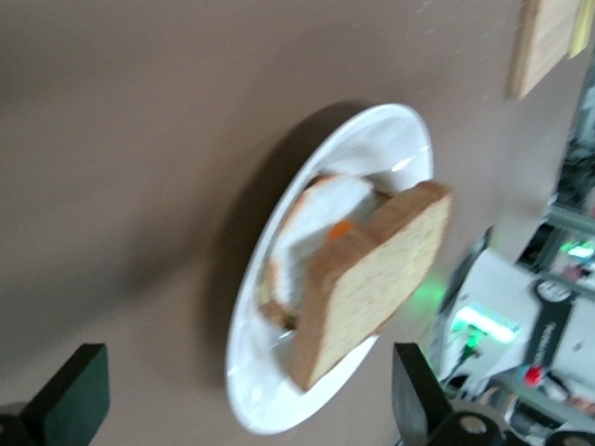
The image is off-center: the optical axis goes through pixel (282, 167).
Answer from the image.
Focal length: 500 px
<question>What is the camera-relative position of the slice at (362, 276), in cm, with the axes x forward, y right, z down?</question>
<answer>(27.3, 4.4, 6.0)</answer>
